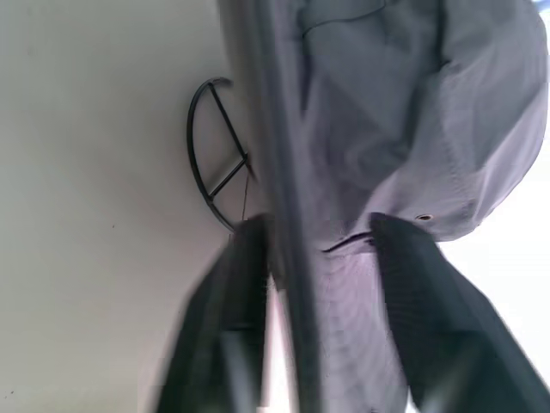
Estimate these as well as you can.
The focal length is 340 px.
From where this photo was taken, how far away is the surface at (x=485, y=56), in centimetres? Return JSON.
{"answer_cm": 11.1}
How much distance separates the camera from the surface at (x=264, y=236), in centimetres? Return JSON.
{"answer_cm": 7.9}
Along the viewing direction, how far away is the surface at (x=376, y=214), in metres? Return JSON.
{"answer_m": 0.088}
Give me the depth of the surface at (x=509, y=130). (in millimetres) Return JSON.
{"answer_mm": 119}
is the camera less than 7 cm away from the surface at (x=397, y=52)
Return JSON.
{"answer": false}
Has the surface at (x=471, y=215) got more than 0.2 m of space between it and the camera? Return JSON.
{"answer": false}
